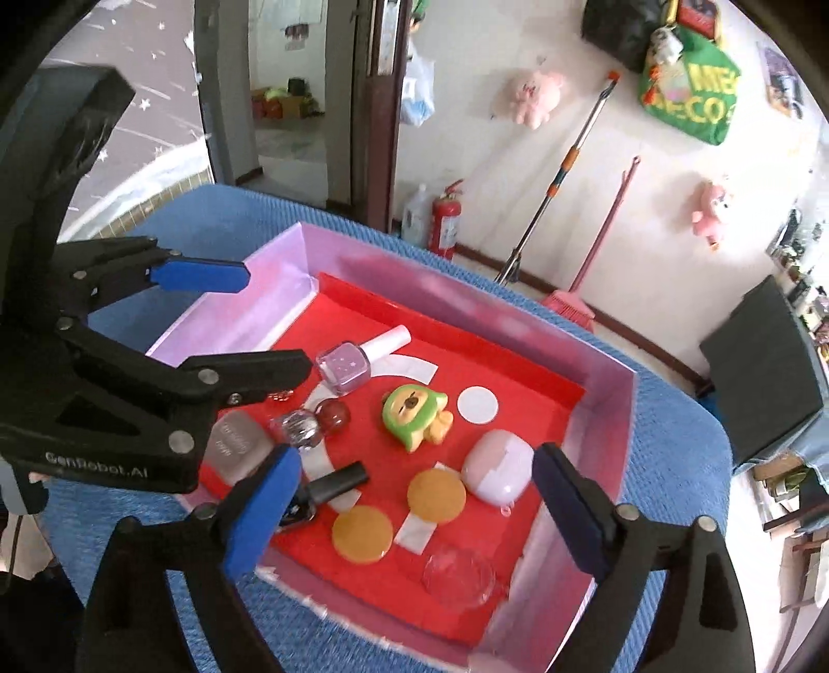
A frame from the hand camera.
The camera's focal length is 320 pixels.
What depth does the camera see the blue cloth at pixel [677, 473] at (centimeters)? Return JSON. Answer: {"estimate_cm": 22.2}
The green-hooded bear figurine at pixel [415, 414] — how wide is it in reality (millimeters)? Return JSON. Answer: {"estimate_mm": 42}
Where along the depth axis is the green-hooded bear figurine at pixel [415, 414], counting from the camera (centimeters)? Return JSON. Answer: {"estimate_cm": 20.5}
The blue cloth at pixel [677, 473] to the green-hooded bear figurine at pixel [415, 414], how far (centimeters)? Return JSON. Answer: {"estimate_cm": 27.5}
